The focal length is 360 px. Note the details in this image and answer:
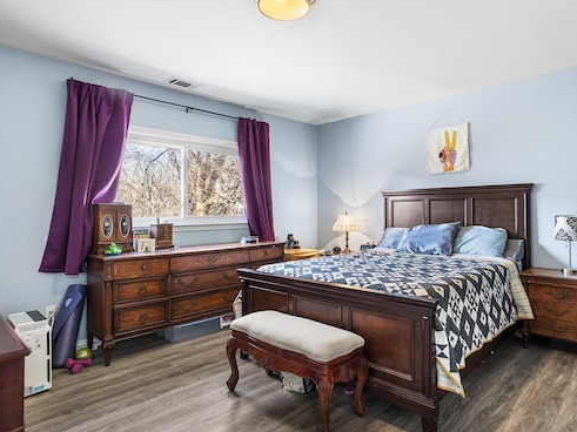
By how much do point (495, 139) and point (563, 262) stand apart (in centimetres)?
138

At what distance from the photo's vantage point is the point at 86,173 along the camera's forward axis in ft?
10.7

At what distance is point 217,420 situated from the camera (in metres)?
2.14

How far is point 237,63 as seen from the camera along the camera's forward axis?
10.7ft

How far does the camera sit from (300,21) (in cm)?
252

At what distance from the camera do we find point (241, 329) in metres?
2.37

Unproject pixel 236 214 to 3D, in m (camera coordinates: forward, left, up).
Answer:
(4.57, 0.63, 0.02)

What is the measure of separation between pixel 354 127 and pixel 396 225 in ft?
5.00

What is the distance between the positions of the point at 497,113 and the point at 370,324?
9.22 feet

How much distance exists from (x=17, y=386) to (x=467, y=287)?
260 cm

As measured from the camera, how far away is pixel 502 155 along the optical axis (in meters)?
3.65

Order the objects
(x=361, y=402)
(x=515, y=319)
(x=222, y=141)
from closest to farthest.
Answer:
(x=361, y=402) < (x=515, y=319) < (x=222, y=141)

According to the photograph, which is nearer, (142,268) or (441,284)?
(441,284)

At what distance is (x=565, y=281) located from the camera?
2.84 meters

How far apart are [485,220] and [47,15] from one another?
404 centimetres

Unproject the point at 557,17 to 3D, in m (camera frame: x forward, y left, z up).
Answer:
(2.34, -1.80, 1.33)

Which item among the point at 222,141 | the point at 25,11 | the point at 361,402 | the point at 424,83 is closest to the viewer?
the point at 361,402

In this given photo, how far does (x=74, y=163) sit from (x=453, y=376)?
328 cm

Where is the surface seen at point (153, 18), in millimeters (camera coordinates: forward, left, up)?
(2528, 891, 1318)

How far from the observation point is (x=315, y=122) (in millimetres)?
5355

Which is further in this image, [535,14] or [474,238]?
[474,238]

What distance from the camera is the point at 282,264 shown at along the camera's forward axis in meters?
3.16

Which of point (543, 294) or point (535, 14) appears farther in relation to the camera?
point (543, 294)
